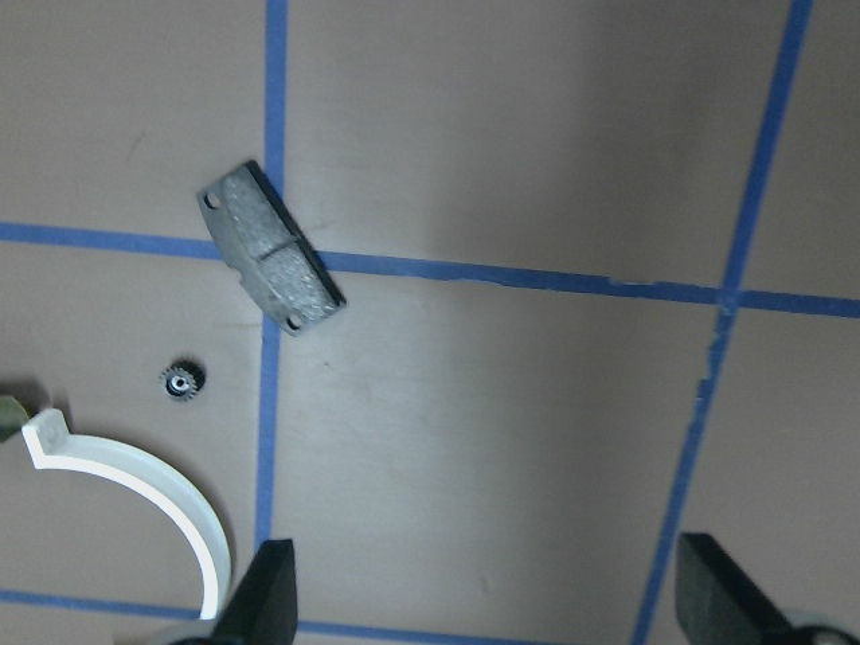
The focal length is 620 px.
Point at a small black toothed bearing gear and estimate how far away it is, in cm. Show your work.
Location: (183, 379)
Endpoints: (168, 393), (198, 364)
Apparent size = √((198 − 168)² + (393 − 364)²) = 42 px
Real size ≈ 2.2 cm
Depth = focal length × real size / apparent size = 620 × 2.2 / 42 = 32.5 cm
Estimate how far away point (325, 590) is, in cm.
38.7
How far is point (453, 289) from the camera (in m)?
0.329
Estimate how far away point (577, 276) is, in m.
0.325
